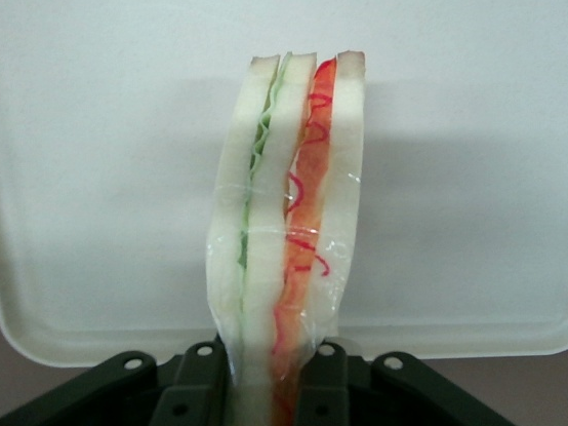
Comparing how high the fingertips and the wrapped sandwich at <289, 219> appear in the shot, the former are lower.
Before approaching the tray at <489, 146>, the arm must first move 119mm right and 67mm up.
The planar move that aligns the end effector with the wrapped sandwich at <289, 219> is 6mm right and 50mm up.
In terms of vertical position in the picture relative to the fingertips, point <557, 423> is further down.
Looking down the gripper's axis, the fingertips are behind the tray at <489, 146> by 79mm.
